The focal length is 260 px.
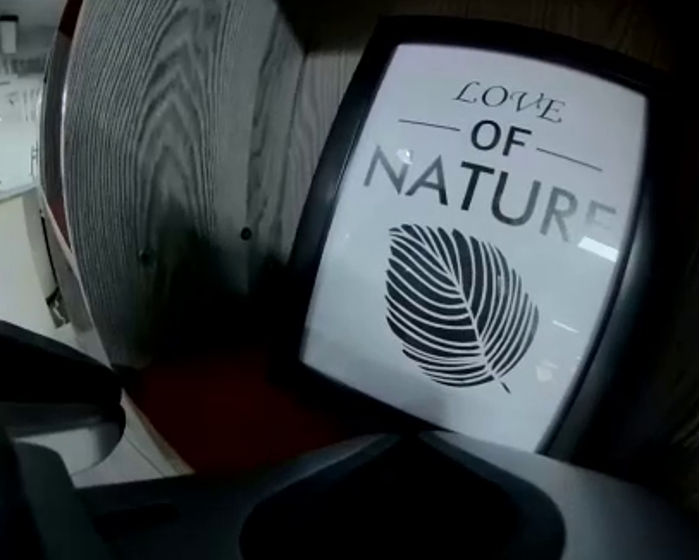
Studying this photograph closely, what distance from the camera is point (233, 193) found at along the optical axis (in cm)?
15.7

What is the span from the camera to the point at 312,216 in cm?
14.0

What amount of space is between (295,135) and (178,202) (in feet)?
0.292

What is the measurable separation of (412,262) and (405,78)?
93 mm

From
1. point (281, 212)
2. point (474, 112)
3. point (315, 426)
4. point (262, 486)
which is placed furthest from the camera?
point (281, 212)

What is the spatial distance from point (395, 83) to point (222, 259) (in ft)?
0.458

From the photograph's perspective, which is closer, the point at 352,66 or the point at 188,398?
the point at 188,398

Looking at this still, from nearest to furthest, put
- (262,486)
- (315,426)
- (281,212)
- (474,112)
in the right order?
(262,486), (474,112), (315,426), (281,212)

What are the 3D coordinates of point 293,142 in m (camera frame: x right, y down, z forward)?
(-0.041, -0.095, 0.175)

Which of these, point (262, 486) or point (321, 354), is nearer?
point (262, 486)

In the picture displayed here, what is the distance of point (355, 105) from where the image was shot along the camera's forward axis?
12.2 centimetres

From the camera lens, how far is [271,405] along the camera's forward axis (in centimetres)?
12.3

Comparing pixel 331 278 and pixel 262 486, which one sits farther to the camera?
pixel 331 278

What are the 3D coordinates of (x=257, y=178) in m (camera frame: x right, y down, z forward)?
(-0.061, -0.066, 0.167)

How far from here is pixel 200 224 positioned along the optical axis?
0.144 metres

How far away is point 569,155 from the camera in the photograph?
7.7 cm

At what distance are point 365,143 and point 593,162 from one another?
0.103 m

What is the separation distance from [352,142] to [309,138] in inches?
2.35

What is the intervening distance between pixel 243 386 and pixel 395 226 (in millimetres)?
114

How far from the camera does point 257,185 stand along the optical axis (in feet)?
0.557

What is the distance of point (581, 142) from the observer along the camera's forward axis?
77 mm

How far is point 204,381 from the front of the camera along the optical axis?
0.130m

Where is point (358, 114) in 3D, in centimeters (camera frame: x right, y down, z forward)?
(0.2, -8.3, 12.1)
